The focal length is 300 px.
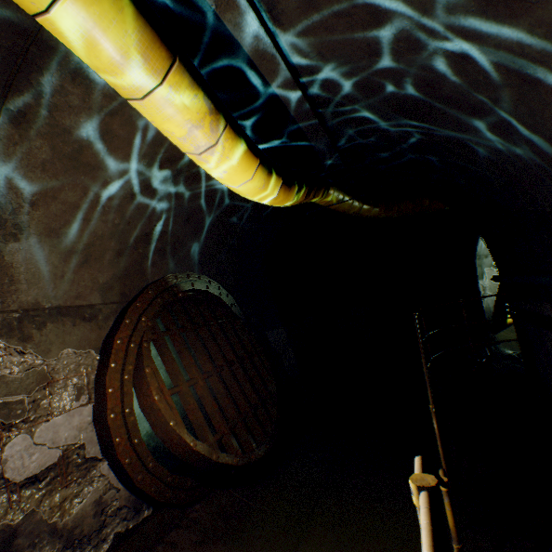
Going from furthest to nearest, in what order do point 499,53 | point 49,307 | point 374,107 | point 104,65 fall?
point 374,107
point 49,307
point 499,53
point 104,65

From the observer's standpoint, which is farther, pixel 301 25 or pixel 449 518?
pixel 449 518

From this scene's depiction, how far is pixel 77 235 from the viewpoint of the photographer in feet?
9.58

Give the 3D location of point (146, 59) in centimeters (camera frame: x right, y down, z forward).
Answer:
(-65, -108, 150)

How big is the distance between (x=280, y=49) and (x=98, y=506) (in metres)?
4.54

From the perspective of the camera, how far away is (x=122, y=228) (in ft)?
10.8

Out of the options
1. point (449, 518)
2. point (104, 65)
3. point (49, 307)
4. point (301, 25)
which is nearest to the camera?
point (104, 65)

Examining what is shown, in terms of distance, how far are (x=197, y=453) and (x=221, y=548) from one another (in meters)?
1.28

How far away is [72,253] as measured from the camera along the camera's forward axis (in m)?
2.93

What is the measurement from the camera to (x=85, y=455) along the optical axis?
9.59 ft

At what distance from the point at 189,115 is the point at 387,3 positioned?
4.62 ft

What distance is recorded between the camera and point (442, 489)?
93.7 inches

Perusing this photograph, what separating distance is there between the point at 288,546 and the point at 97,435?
2.48 m

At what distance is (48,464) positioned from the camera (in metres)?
2.63

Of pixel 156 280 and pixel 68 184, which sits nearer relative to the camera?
pixel 68 184

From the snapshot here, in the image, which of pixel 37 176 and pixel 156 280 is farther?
pixel 156 280

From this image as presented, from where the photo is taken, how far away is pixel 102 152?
269cm

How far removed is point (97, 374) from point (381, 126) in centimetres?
421

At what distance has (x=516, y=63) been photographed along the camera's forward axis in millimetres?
1836

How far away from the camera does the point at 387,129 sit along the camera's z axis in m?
3.54

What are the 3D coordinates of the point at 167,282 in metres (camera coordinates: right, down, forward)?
(-1.50, 0.10, 4.09)

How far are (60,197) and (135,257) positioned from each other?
109cm

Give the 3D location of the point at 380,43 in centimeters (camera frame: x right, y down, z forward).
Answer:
(76, -170, 223)
